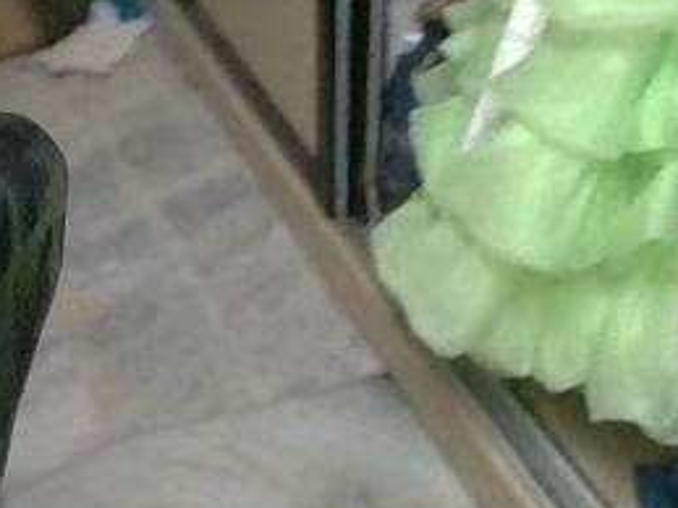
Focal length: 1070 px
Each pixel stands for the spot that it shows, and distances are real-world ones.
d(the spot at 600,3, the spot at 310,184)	59.0 cm
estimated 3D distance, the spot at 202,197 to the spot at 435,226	54.6 cm
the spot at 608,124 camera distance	68.8 cm
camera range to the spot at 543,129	71.0 cm
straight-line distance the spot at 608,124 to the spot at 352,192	48.4 cm
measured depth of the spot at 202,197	129.5 cm
